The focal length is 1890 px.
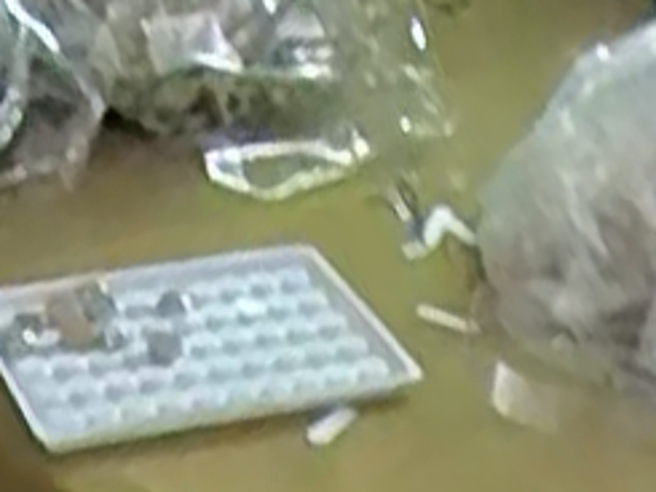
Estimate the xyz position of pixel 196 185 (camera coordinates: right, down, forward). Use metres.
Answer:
(-0.054, -0.025, 0.782)

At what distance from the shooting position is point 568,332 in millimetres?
675

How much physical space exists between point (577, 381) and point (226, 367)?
0.119 metres

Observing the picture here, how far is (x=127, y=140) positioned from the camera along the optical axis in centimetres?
79.5

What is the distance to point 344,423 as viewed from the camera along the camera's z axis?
2.057ft

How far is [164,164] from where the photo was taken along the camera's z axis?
0.802 metres

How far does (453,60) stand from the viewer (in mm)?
1016

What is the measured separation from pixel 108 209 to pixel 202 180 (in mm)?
50

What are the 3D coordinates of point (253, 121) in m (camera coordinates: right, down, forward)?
(-0.034, -0.057, 0.869)

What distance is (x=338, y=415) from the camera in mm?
630

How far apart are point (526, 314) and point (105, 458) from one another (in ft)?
0.547

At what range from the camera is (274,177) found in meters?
0.801

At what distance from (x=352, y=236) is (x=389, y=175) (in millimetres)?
62

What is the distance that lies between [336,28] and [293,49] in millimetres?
33

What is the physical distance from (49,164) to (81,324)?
10.3 cm

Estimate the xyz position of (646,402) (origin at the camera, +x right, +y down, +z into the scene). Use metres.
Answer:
(0.109, 0.054, 0.644)

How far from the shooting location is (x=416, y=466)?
60.2 cm

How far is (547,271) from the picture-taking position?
0.714 m
